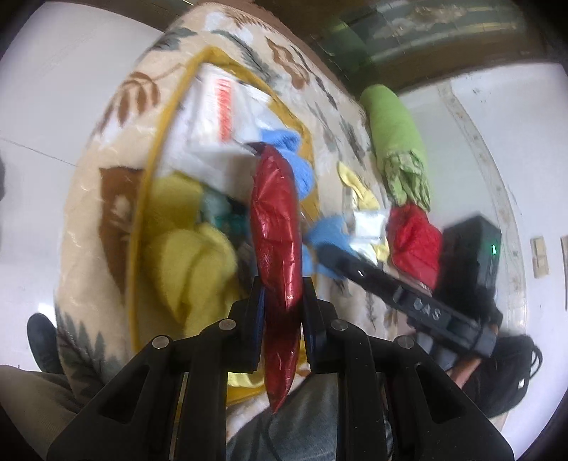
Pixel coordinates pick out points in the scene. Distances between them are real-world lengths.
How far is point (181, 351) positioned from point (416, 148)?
692mm

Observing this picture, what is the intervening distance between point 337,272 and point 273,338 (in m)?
0.086

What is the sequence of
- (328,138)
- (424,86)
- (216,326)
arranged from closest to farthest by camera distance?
(216,326)
(328,138)
(424,86)

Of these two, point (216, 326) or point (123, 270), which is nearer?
point (216, 326)

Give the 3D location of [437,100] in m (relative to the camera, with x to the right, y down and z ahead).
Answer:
(0.886, -0.746, 0.832)

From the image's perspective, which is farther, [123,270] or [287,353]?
[123,270]

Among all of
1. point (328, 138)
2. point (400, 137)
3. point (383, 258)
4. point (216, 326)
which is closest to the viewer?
point (216, 326)

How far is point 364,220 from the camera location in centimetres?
38.4

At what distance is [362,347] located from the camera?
6.4 centimetres

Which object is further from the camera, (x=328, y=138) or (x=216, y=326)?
(x=328, y=138)

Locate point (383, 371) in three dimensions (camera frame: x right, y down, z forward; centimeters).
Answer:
(3.7, 5.1, 6.2)

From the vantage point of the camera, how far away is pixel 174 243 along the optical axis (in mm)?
114

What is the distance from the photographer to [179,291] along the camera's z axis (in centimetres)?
10.8

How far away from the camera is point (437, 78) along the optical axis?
29.66 inches

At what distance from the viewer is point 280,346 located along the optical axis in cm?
10.1

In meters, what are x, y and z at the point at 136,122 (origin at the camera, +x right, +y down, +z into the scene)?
(-0.128, -0.097, 0.144)

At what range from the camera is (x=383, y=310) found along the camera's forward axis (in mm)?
512

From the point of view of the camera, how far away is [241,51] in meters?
0.252

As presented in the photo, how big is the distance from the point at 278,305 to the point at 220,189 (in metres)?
0.102

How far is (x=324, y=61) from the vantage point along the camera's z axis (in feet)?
2.731

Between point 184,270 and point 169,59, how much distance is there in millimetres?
247

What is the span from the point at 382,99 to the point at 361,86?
1.363 ft

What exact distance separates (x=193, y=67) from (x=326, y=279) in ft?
1.013
